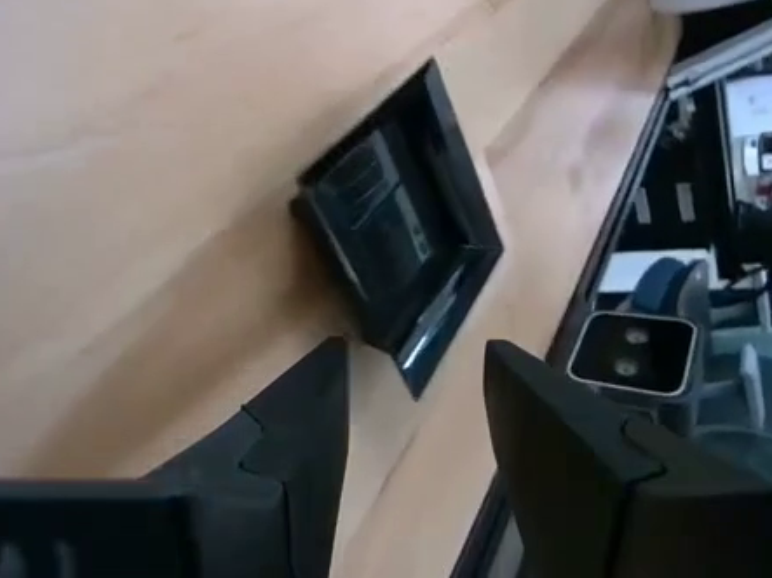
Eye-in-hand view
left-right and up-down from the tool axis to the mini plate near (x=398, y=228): Left: 0.4 cm and up: 1.5 cm
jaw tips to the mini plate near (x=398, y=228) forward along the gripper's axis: 4.6 cm
